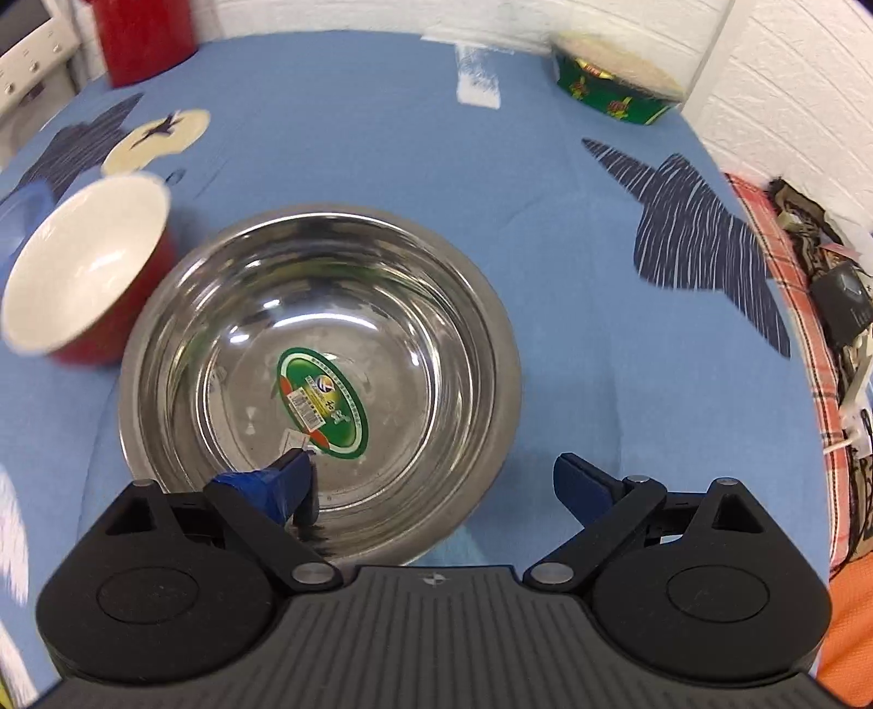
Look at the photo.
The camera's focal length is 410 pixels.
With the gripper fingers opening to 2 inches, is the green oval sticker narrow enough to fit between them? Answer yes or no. yes
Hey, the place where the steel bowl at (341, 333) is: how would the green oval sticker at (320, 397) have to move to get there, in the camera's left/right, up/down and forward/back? 0.2 inches right, 1.0 inches up and 0.5 inches forward
